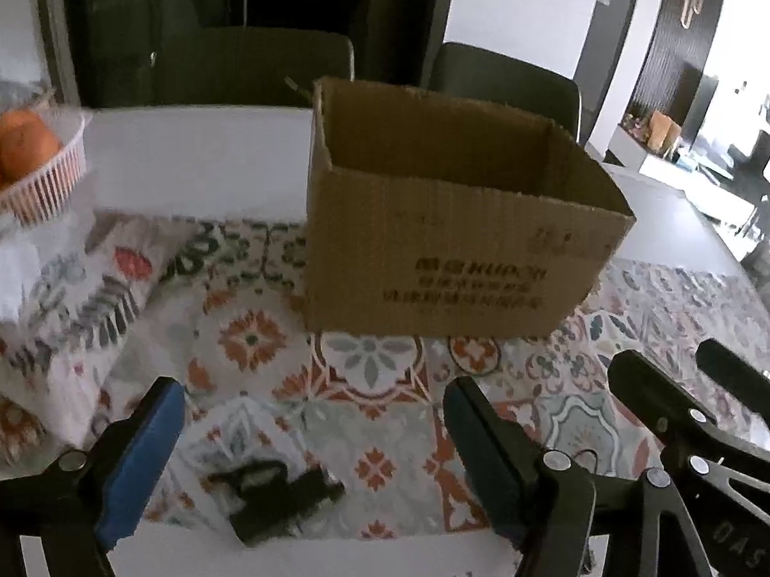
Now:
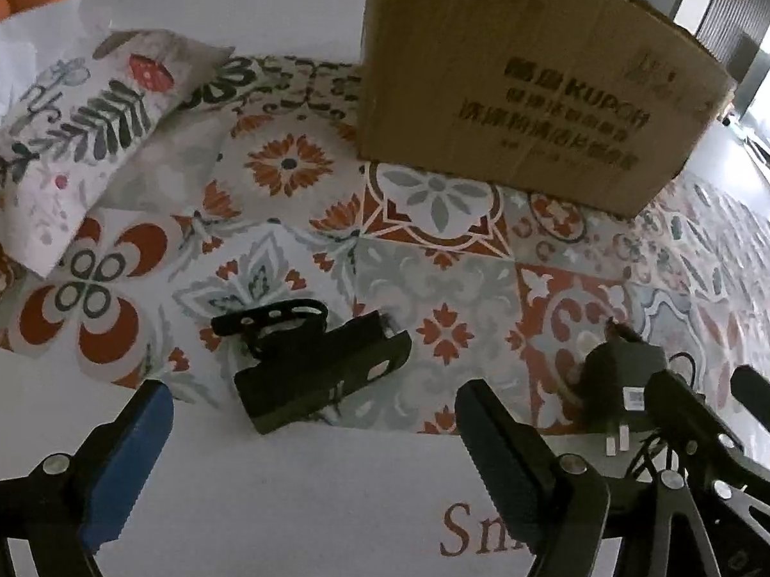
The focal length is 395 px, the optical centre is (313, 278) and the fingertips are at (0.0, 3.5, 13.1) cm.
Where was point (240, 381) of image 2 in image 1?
[232, 518]
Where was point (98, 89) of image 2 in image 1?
[94, 285]
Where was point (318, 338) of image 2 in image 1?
[281, 488]
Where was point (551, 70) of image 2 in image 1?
[454, 260]
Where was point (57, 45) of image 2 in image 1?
[54, 245]
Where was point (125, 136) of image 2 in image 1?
[121, 324]
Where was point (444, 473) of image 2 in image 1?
[379, 565]
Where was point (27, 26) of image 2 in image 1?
[29, 235]
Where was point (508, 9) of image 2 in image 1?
[415, 226]
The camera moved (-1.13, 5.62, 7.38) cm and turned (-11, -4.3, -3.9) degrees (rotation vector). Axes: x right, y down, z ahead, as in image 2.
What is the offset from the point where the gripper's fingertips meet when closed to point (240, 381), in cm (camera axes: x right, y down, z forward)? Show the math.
Same point in image 1: (232, 518)
Lens distortion: too large to triangulate
Estimated depth ≈ 14.1 cm
Right of the camera ≈ -2.7 cm
Down from the camera ≈ 3.8 cm
Offset = (right, down, depth) - fingertips = (-2.7, 3.8, 14.1) - (0.0, 3.5, 13.1) = (-2.7, 0.3, 1.0) cm
Between the fingers? maybe
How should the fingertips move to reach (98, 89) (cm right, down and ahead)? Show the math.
Same point in image 1: (94, 285)
Lens distortion: too large to triangulate
Estimated depth ≈ 18.6 cm
Right of the camera ≈ -12.6 cm
Down from the camera ≈ -11.1 cm
Offset = (right, down, depth) - fingertips = (-12.6, -11.1, 18.6) - (0.0, 3.5, 13.1) = (-12.6, -14.6, 5.5) cm
Between the fingers? no
